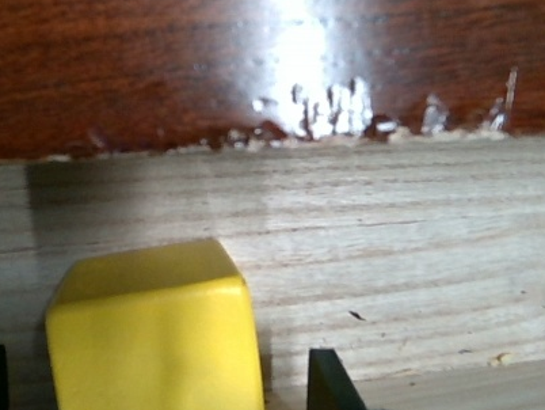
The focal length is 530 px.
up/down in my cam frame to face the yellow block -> Up.
